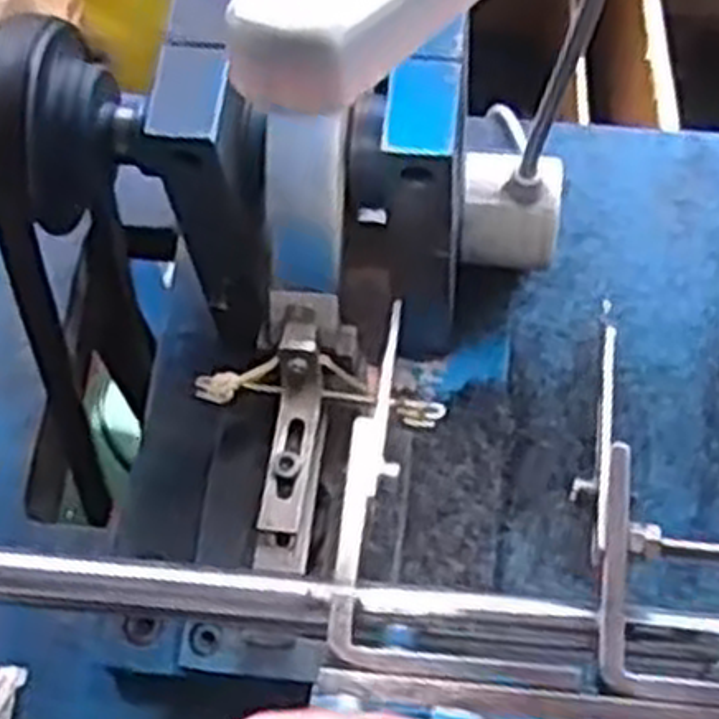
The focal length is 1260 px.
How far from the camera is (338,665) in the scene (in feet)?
1.027

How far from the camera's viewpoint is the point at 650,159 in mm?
502

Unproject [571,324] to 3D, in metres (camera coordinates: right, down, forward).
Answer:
(0.080, -0.013, 0.474)

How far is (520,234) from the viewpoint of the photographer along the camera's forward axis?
0.430 meters

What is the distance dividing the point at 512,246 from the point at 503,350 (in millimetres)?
40

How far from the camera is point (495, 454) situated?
438mm

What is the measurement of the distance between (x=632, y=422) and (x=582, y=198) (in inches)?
3.76

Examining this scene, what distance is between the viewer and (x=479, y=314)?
0.454 metres

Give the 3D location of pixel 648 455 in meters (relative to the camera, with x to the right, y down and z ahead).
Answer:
(0.105, 0.035, 0.453)

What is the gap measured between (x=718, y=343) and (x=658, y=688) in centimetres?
19.3

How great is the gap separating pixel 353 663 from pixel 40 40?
0.207 meters

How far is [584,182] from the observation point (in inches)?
19.65

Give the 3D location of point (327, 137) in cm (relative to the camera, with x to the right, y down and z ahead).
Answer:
(-0.9, -6.1, 34.7)

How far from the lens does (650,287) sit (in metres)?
0.479

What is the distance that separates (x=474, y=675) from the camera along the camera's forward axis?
31.1 cm

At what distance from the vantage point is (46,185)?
0.386 meters
